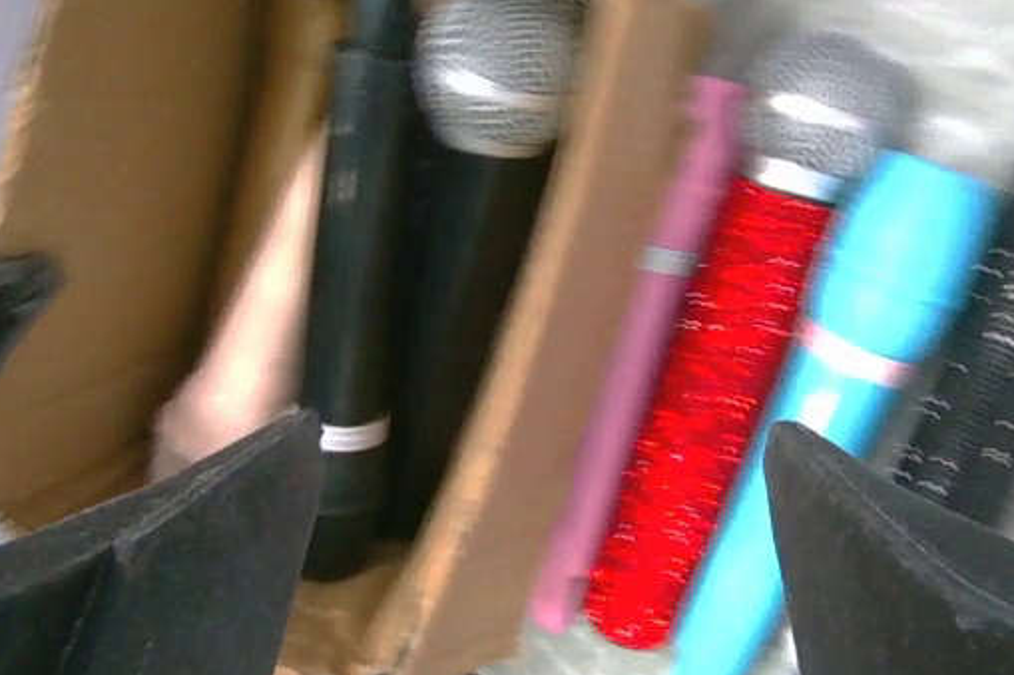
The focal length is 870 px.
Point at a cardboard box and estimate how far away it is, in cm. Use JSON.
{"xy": [138, 82], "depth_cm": 27.5}
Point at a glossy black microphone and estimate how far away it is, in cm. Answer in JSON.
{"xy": [373, 112], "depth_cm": 27.2}
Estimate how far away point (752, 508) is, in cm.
31.0
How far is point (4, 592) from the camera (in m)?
0.073
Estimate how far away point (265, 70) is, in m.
0.327
